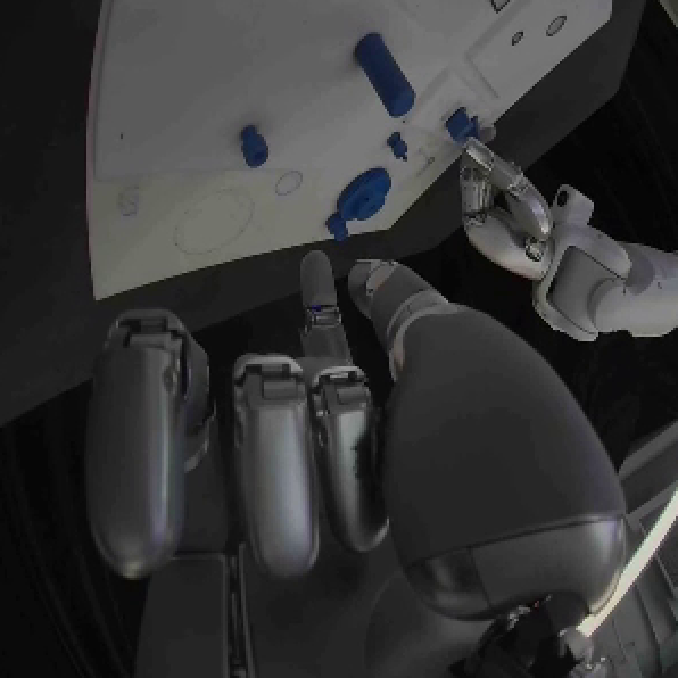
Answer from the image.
Prompt: What's the distance to the surface at (x=224, y=240) from the camera position? Roughly is fine.
Response: About 243 mm.

Prompt: Which object, the surface at (x=242, y=123) or the surface at (x=255, y=299), has more distance to the camera?
Response: The surface at (x=255, y=299).

Prompt: Please tell me the depth of the surface at (x=246, y=139) as seen from the camera. Roughly is fine.
Response: About 143 mm.

